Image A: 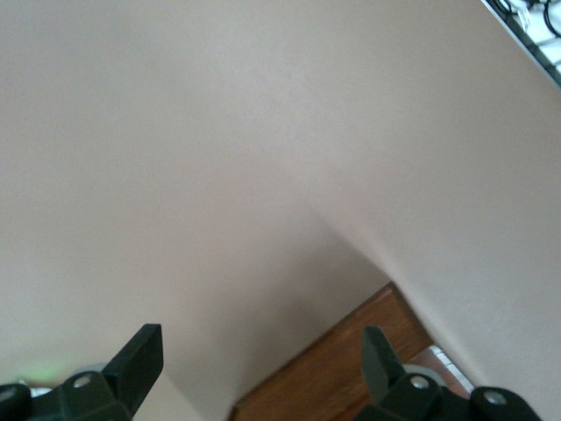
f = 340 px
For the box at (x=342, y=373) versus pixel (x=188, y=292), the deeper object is pixel (x=188, y=292).
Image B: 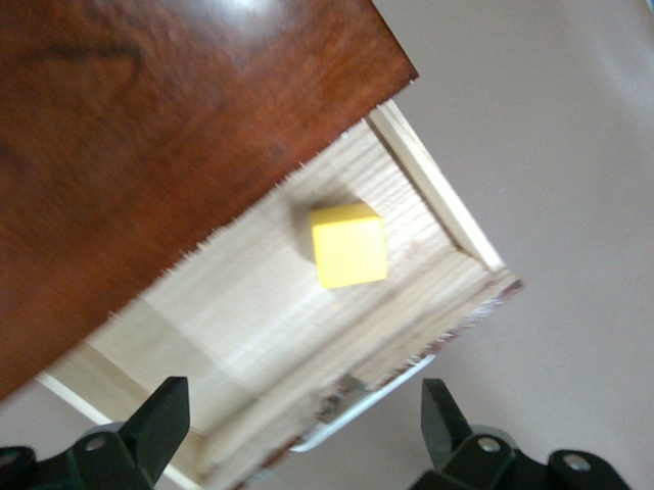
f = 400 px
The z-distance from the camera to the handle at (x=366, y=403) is 0.309 m.
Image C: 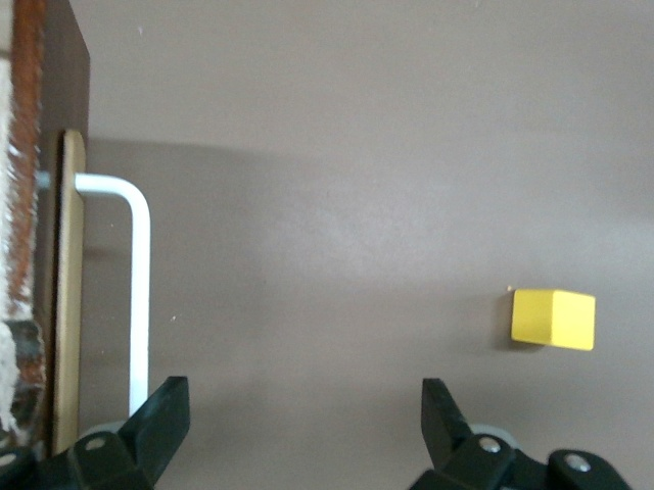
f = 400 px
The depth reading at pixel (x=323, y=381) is 0.337 m.
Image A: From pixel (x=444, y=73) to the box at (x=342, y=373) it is 0.441 m.
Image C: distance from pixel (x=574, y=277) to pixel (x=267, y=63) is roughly 0.377 m
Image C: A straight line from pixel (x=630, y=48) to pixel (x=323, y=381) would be 0.527 m long.
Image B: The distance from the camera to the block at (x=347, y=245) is 0.281 m.
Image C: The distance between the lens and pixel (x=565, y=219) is 0.421 m.
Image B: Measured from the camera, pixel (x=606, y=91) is 0.433 m away.
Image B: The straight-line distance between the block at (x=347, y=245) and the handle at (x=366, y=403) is 0.127 m.
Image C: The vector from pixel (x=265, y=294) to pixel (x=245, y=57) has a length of 0.208 m.
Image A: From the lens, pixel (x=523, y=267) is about 0.506 m away.
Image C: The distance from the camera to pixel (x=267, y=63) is 0.350 m.
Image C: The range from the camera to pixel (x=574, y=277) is 0.417 m.
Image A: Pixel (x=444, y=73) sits 0.497 m from the camera.
